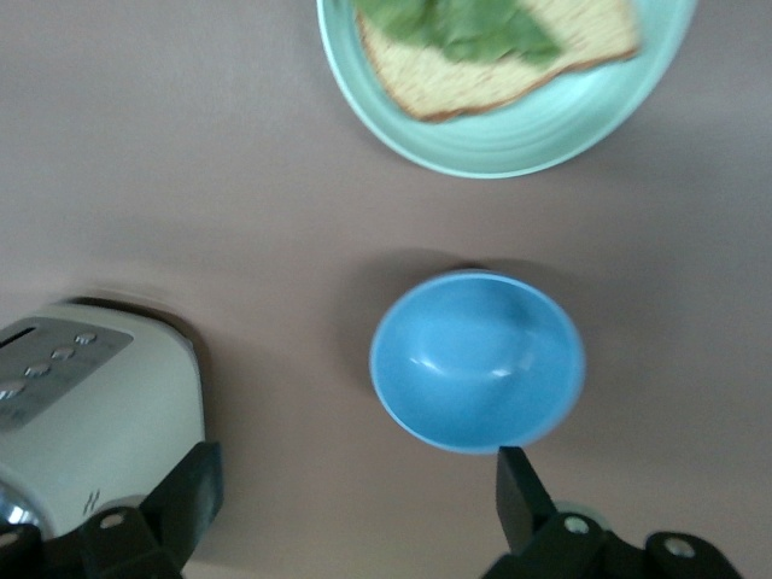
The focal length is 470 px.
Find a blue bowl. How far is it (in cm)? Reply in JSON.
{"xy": [478, 356], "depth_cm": 35.3}
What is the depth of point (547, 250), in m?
0.324
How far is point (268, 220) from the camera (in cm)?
33.5
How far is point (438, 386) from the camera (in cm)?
35.5
